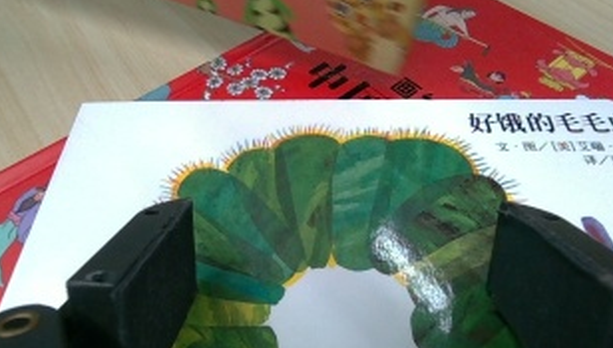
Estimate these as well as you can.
### what is the distance from camera to the red book at (576,46) minus the distance to the green caterpillar at (337,195)
Use cm. Just the number.
5.7

### what is the distance from camera to the spot at pixel (229,339) minus the distance to the spot at pixel (532,325)
Use cm. Just the number.
2.2

### what is the distance from camera to the spot at pixel (239,4) minus the distance to the spot at pixel (134,249)
Use cm. Just the number.
9.8

### what is the distance from camera to the spot at pixel (106,150) minus the distance to the spot at pixel (146,339)
Use cm. Just the number.
5.4

